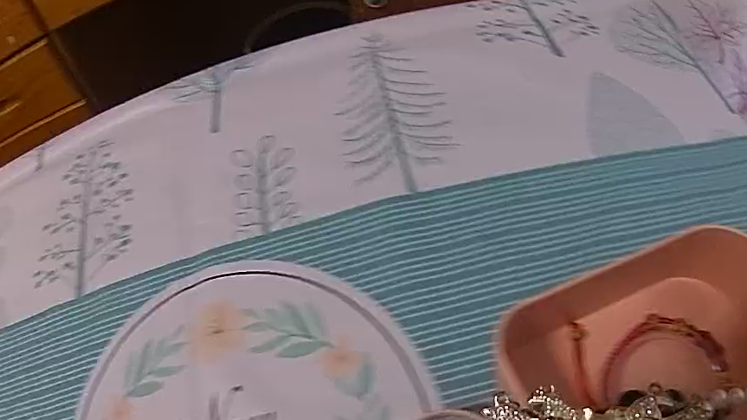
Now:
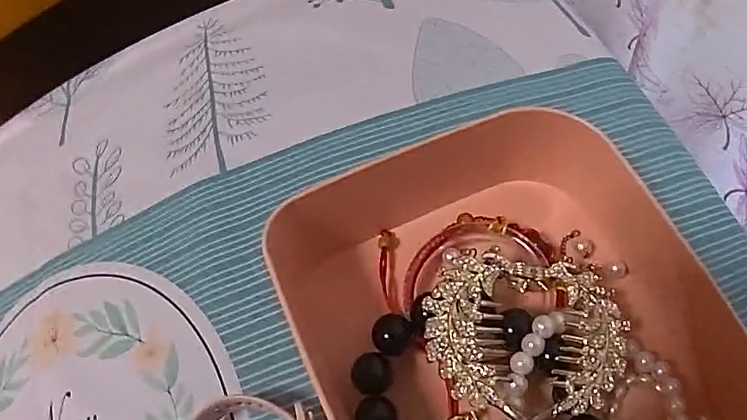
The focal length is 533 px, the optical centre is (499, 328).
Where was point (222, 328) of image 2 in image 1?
[422, 344]
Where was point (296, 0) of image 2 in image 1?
[464, 30]
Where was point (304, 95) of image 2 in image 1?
[488, 131]
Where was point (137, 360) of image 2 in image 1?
[324, 364]
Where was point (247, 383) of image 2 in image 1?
[449, 397]
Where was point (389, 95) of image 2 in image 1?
[569, 145]
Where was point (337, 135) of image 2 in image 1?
[525, 176]
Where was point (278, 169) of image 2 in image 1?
[470, 199]
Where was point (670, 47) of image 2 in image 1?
out of view
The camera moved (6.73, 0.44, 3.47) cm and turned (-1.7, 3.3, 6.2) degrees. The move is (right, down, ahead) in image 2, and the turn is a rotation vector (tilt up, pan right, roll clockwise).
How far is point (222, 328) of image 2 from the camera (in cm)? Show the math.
In image 1: (422, 344)
Lens distortion: too large to triangulate
Depth ≈ 20.0 cm
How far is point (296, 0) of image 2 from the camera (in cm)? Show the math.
In image 1: (464, 30)
Lens distortion: too large to triangulate
Depth ≈ 27.8 cm
